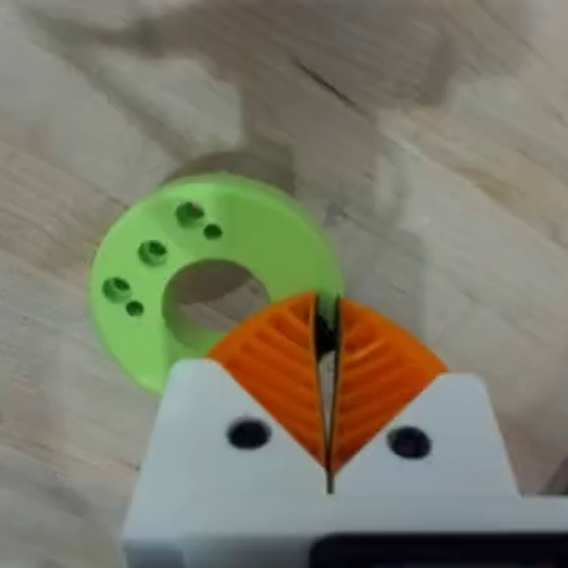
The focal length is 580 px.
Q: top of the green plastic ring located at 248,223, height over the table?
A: Approx. 7.8 centimetres
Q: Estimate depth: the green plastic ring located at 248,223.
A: Approx. 18.2 centimetres
